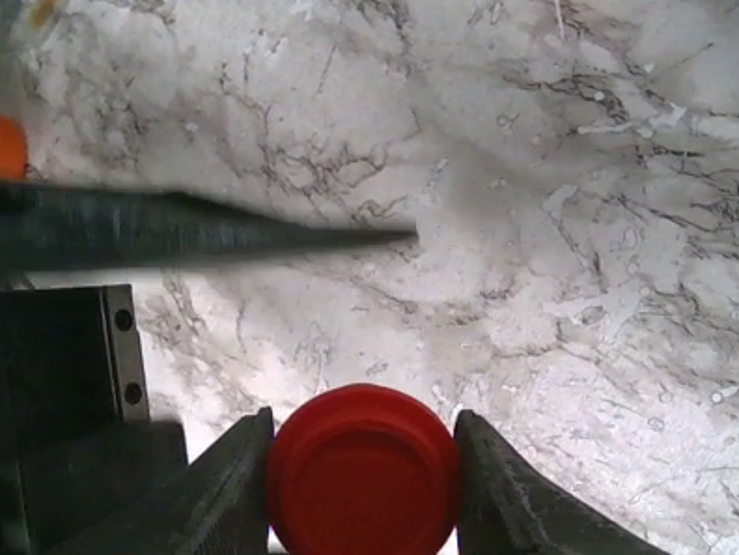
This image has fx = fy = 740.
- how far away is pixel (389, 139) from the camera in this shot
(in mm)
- Looks like 404 millimeters.
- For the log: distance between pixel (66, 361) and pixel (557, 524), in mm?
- I'd say 145 millimeters.
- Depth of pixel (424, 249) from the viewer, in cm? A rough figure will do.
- 38 centimeters from the camera.
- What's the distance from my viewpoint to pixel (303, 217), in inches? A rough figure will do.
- I'd say 17 inches.
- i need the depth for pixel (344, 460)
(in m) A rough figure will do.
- Roughly 0.13 meters.
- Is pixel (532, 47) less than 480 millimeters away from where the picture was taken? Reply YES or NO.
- YES.
